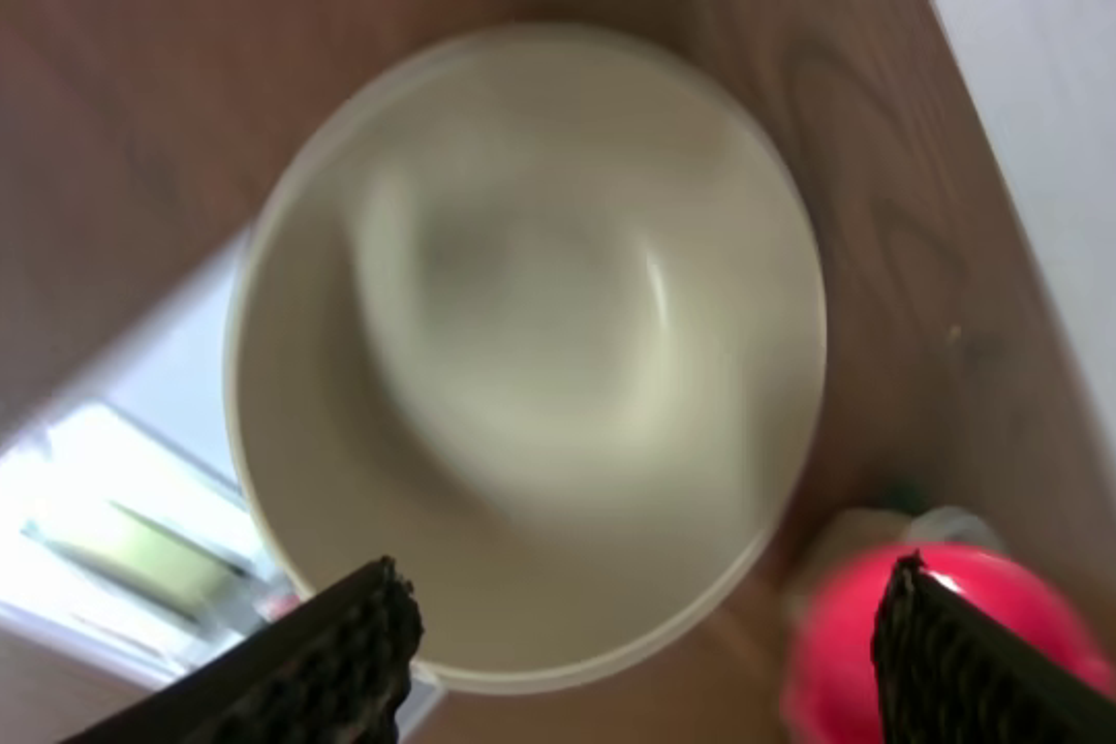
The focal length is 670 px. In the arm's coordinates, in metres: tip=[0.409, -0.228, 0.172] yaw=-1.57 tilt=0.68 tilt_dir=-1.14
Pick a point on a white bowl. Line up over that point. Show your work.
White bowl: at (530, 358)
Where the gripper would land: (383, 410)
Offset right in the image ≈ 0.050 m
Offset up in the image ≈ 0.011 m
Image right, in the arm's axes = (cos(yaw), sin(yaw)) = (cos(-1.57), sin(-1.57)) = (0.001, -1.000)
Image up, in the arm's axes = (-sin(yaw), cos(yaw)) = (1.000, 0.001)
Move = offset right · image right + offset up · image up = 0.050 · (0.001, -1.000) + 0.011 · (1.000, 0.001) = (0.011, -0.050) m
New position = tip + move = (0.409, -0.228) + (0.011, -0.050) = (0.420, -0.278) m
Distance to move = √(0.011² + (-0.050)²) = 0.051 m
Lined up before moving (within 0.02 m)? 0.051 ≥ 0.02, so no
